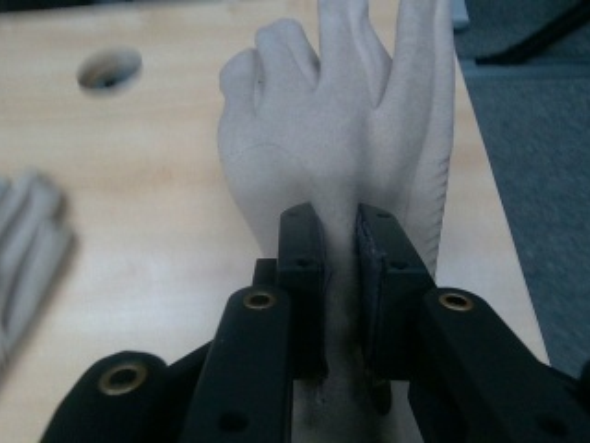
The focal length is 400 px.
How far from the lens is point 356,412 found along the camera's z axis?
0.086 meters

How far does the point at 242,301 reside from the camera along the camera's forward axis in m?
0.072

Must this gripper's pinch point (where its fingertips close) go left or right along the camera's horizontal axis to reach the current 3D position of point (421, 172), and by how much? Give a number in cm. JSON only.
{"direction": "right", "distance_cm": 3.0}

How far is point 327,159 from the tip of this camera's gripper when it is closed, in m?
0.024

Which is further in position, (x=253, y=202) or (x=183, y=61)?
(x=183, y=61)

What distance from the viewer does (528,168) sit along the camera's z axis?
93.5cm

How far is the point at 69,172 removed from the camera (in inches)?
9.80

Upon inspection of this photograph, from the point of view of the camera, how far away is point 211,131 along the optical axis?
25.5cm

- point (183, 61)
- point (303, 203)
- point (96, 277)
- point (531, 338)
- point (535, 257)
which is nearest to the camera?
point (303, 203)

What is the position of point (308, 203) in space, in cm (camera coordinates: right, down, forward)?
(0.4, -0.5, 11.0)

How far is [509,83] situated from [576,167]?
299 mm

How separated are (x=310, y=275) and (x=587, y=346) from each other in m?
0.865

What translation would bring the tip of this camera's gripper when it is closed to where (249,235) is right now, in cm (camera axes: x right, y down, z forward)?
(-3.2, 0.1, 10.0)

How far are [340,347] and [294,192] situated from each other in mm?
46

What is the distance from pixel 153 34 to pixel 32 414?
0.274 meters

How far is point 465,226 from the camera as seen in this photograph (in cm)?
20.3

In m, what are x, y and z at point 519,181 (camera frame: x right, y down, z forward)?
(0.516, -0.091, 0.920)

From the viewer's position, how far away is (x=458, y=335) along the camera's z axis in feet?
0.205

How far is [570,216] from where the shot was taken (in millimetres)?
861

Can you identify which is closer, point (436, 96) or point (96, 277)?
point (436, 96)

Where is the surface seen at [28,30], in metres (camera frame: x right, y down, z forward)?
(-0.228, -0.163, 0.340)

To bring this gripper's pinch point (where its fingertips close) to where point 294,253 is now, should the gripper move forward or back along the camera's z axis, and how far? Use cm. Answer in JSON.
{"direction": "back", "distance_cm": 2.9}

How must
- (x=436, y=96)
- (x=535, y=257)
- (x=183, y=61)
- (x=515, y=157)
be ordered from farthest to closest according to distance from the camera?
(x=515, y=157)
(x=535, y=257)
(x=183, y=61)
(x=436, y=96)

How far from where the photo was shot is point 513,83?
1079 millimetres

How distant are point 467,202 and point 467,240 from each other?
2.4 centimetres

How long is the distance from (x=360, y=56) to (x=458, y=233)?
106 millimetres

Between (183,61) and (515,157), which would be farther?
(515,157)
